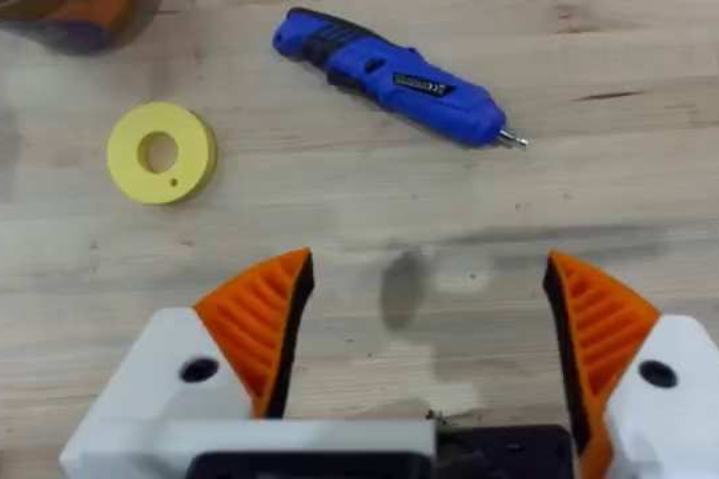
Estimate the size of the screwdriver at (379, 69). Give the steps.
Actual size ~ 20.8 cm
Edges: (281, 25), (507, 128)
Size in pixels = sqrt((507 - 281)**2 + (128 - 25)**2) = 248 px
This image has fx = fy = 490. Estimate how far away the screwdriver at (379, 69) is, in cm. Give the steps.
Distance = focal length * actual size / size in pixels = 490 * 20.8 / 248 = 41.1 cm
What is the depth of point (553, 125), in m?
0.426
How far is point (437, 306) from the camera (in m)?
0.422
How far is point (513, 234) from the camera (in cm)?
42.2
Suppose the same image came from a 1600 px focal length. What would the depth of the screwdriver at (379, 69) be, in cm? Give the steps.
Distance = focal length * actual size / size in pixels = 1600 * 20.8 / 248 = 134.2 cm
